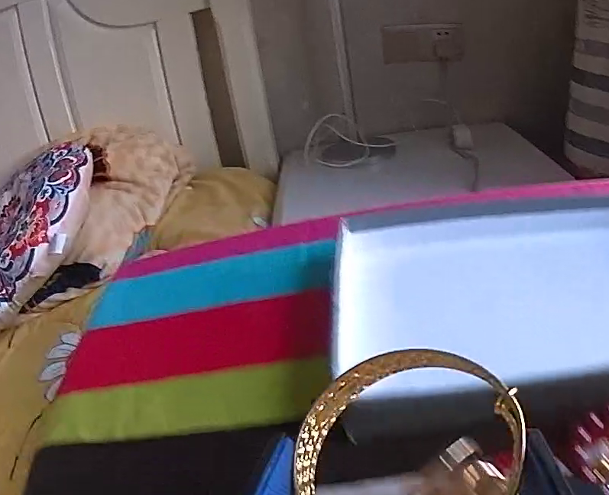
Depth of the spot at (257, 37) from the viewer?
93.2 cm

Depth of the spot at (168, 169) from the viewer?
94.4 cm

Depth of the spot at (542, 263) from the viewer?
29.9 cm

